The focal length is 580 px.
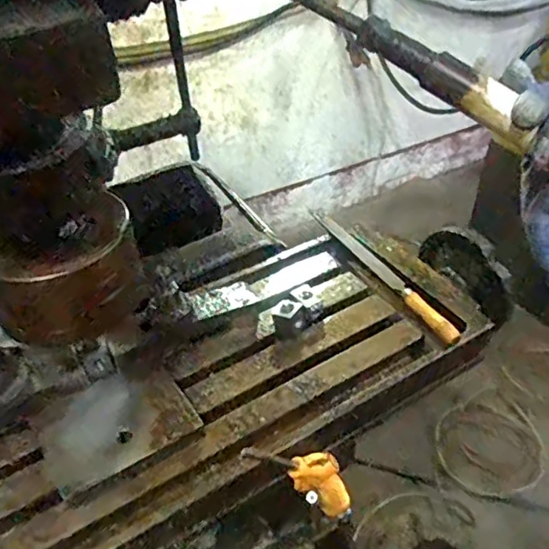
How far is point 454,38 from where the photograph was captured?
2263mm

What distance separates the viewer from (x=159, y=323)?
0.584m

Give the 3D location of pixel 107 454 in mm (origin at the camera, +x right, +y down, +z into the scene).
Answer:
(-146, 157, 504)

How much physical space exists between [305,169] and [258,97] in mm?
403

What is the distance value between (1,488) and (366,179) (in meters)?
2.077

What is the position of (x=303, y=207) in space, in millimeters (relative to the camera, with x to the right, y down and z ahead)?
(113, -264, 2263)

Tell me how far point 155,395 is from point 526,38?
2.406 m

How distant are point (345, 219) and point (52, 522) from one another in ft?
6.687

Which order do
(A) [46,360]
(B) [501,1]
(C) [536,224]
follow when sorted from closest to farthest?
(C) [536,224] < (A) [46,360] < (B) [501,1]

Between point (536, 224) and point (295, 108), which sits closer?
point (536, 224)

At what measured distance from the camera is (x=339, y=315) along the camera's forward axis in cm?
64.7

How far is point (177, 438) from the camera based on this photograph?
0.513 meters

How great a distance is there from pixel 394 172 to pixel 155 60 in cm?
113.2

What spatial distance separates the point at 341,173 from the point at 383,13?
60.0 centimetres

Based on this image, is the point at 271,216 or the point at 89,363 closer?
the point at 89,363

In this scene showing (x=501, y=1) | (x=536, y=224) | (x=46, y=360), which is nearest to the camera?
(x=536, y=224)

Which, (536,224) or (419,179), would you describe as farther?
(419,179)

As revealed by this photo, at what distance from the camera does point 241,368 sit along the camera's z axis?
1.956 ft

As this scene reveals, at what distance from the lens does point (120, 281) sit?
57.3 centimetres

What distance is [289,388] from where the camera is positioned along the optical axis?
572mm

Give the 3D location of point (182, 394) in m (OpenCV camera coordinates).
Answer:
(-0.088, 0.115, 0.554)

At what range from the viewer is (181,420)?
52.5cm

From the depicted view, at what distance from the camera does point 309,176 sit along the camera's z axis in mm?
2241
